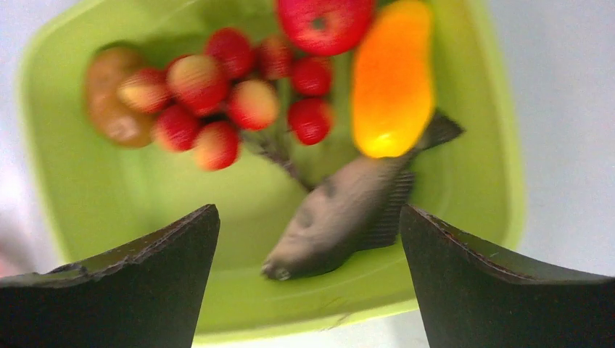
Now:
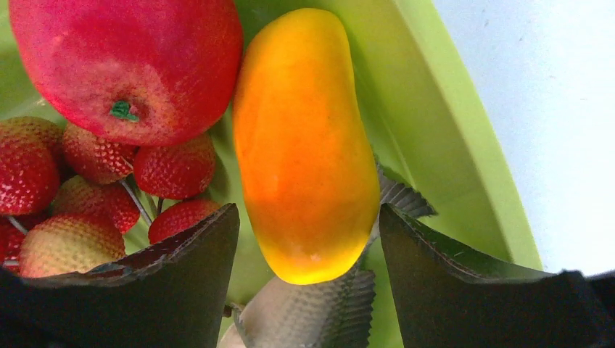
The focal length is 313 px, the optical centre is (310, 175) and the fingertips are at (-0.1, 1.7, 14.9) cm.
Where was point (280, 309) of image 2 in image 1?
[353, 178]
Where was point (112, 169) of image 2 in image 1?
[280, 69]
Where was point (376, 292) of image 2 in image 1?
[413, 188]
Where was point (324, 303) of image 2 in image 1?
[381, 182]
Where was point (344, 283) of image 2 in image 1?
[396, 177]
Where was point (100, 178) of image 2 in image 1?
[270, 74]
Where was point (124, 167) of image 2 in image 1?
[286, 69]
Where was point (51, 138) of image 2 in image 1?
[249, 46]
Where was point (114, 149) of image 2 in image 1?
[286, 56]
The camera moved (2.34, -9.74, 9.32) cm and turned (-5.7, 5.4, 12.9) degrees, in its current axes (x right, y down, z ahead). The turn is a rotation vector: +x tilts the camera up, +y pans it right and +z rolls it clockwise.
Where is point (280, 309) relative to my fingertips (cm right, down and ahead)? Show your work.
Same point in image 1: (353, 178)
Lens distortion: small
With the camera's turn undone = (353, 178) rotated by (5.7, -5.4, -12.9) degrees = (320, 141)
Disparity in y = 141 − 309 = -168 px
Pixels from centre = 141 − 175 = -34 px
Depth = (focal length × move down − pixels from centre × move ahead) ÷ disparity = (313 × (-9.74) − (-34) × 9.32) ÷ (-168) = (-3048.62 − (-316.88)) ÷ (-168) = -2731.74 ÷ (-168) = 16.3 cm
Right of the camera = (x − centre x) × depth ÷ focal length = (280 − 310) × 16.3 ÷ 313 = -1.6 cm
Down from the camera = (y − centre y) × depth ÷ focal length = (309 − 175) × 16.3 ÷ 313 = 7.0 cm
Offset = (right, down, depth) − fingertips = (-1.6, 7.0, 16.3) − (-0.1, 1.7, 14.9) = (-1.5, 5.3, 1.4) cm
Between the fingers? no
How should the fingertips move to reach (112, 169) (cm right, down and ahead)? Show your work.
Same point in image 1: (280, 69)
Lens distortion: small
With the camera's turn undone = (280, 69) rotated by (5.7, -5.4, -12.9) degrees = (220, 44)
Disparity in y = 44 − 169 = -125 px
Pixels from centre = 44 − 175 = -131 px
Depth = (focal length × move down − pixels from centre × move ahead) ÷ disparity = (313 × (-9.74) − (-131) × 9.32) ÷ (-125) = (-3048.62 − (-1220.92)) ÷ (-125) = -1827.7 ÷ (-125) = 14.6 cm
Right of the camera = (x − centre x) × depth ÷ focal length = (112 − 310) × 14.6 ÷ 313 = -9.2 cm
Down from the camera = (y − centre y) × depth ÷ focal length = (169 − 175) × 14.6 ÷ 313 = -0.3 cm
Offset = (right, down, depth) − fingertips = (-9.2, -0.3, 14.6) − (-0.1, 1.7, 14.9) = (-9.1, -2.0, -0.3) cm
Between the fingers? no
